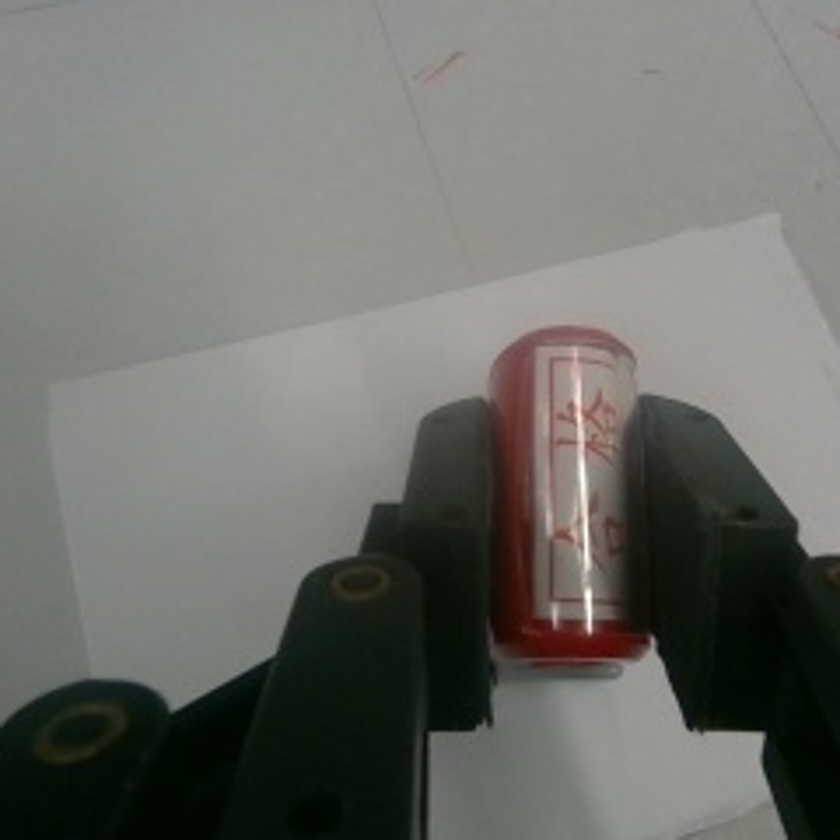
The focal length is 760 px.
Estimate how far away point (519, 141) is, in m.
0.17
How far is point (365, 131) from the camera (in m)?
0.17
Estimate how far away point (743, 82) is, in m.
0.18
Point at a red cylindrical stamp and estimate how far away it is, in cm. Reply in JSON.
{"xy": [565, 369], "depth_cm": 9.5}
